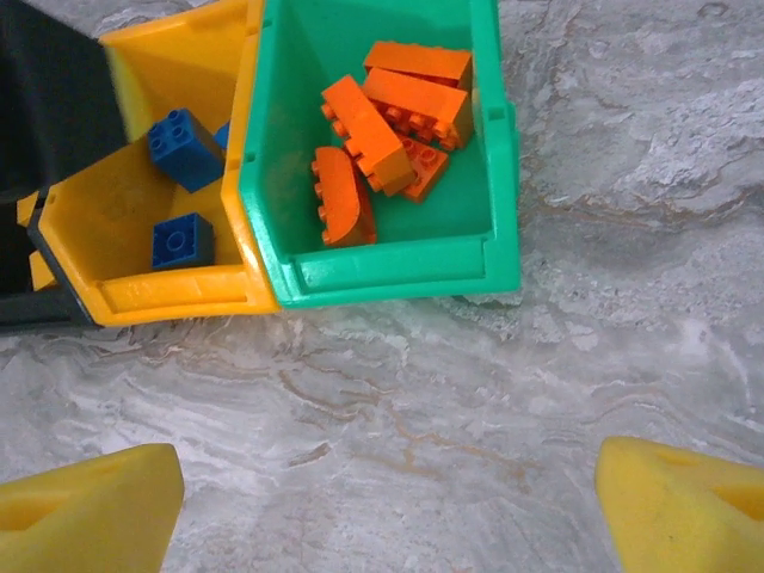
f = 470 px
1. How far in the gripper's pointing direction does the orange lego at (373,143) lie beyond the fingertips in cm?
17.7
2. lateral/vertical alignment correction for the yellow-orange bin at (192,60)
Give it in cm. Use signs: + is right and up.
-12.3, 7.7
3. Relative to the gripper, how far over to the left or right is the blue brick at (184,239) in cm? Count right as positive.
-12.3
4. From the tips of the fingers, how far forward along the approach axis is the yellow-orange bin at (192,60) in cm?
26.3
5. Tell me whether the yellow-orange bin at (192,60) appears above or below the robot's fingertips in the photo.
above
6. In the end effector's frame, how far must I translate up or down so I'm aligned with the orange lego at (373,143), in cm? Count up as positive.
3.7
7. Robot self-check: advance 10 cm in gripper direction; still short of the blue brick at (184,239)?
yes
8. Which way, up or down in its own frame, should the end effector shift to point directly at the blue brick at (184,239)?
down
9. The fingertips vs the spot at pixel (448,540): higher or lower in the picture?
higher
